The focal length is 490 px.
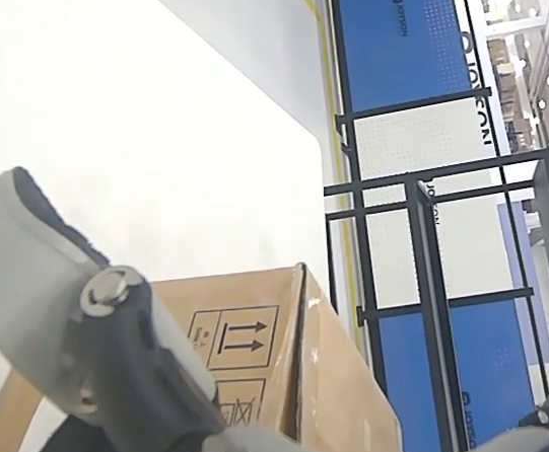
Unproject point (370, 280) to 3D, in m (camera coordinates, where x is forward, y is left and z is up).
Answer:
(3.347, -0.647, -0.375)

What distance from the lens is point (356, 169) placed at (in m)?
3.383

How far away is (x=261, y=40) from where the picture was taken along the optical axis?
2399 mm

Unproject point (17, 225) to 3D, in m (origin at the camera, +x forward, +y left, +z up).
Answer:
(0.095, 0.043, 0.001)

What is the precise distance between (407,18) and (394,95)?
62.2 centimetres

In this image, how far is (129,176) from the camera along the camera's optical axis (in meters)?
0.409

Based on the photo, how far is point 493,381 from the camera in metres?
2.922

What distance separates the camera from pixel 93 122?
0.377 m

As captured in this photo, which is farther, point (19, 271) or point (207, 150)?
point (207, 150)

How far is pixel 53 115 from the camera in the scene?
1.126ft

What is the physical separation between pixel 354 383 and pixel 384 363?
3032 millimetres

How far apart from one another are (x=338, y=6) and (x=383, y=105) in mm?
907

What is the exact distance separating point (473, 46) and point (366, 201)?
4.492ft

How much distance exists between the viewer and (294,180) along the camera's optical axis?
2.500ft

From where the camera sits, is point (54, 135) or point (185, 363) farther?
point (54, 135)

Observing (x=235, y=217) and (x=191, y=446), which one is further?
(x=235, y=217)

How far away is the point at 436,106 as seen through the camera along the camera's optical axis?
126.97 inches
